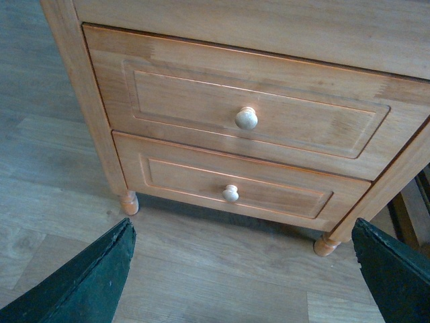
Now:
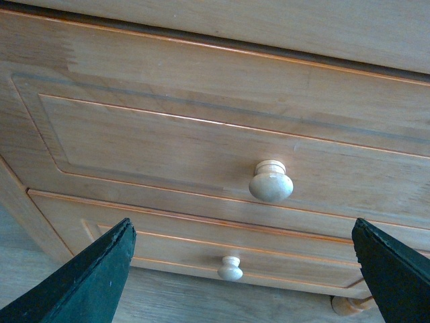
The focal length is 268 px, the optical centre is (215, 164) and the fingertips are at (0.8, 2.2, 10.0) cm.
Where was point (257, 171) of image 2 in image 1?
[240, 113]
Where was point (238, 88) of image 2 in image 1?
[227, 66]
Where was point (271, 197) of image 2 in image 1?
[245, 124]
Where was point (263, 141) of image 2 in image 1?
[241, 95]
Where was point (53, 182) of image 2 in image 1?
[128, 124]
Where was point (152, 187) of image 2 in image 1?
[183, 127]
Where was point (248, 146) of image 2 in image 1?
[234, 98]
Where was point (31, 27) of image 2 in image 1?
[139, 39]
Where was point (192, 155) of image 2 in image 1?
[206, 104]
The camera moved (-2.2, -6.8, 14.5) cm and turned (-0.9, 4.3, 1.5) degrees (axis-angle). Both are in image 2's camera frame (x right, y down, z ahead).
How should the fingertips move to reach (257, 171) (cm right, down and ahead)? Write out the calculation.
Match in image 1: (240, 113)
Lens distortion: small
Without the rotation = (240, 113) rotated by (0.9, -4.3, -1.5) degrees = (218, 108)
Shift in y = 108 - 171 = -63 px
Pixels from centre = 108 - 164 = -56 px
Depth = (focal length × move down - pixels from centre × move ahead) / shift = (268 × (-6.8) - (-56) × 14.5) / (-63) = (-1822.4 - (-812)) / (-63) = -1010.4 / (-63) = 16.0 cm
Right of the camera = (x - centre x) × depth / focal length = (257 - 215) × 16.0 / 268 = 2.5 cm
Down from the camera = (y - centre y) × depth / focal length = (171 - 164) × 16.0 / 268 = 0.4 cm
From the fingertips = (right, down, depth) - fingertips = (2.5, 0.4, 16.0) - (0.8, 2.2, 10.0) = (1.7, -1.8, 6.0) cm
Between the fingers? no
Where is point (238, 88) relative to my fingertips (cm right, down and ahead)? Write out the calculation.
Match in image 1: (227, 66)
Lens distortion: small
Without the rotation = (227, 66) rotated by (0.9, -4.3, -1.5) degrees = (204, 61)
Shift in x = 204 - 238 = -34 px
Pixels from centre = 204 - 215 = -11 px
Depth = (focal length × move right - pixels from centre × move ahead) / shift = (268 × (-2.2) - (-11) × 14.5) / (-34) = (-589.6 - (-159.5)) / (-34) = -430.1 / (-34) = 12.7 cm
Right of the camera = (x - centre x) × depth / focal length = (238 - 215) × 12.7 / 268 = 1.1 cm
Down from the camera = (y - centre y) × depth / focal length = (88 - 164) × 12.7 / 268 = -3.6 cm
From the fingertips = (right, down, depth) - fingertips = (1.1, -3.6, 12.7) - (0.8, 2.2, 10.0) = (0.3, -5.8, 2.7) cm
Between the fingers? no
